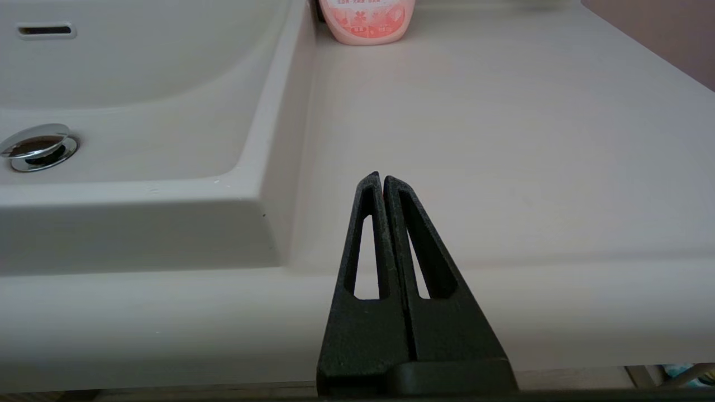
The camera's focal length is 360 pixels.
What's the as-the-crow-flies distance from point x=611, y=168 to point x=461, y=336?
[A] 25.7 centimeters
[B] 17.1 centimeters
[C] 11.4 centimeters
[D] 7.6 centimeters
A
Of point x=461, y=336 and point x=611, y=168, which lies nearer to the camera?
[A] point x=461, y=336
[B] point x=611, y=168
A
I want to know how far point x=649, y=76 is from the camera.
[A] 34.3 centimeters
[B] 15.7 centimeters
A
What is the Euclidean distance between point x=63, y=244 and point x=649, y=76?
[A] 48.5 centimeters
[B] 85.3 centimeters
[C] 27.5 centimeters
A
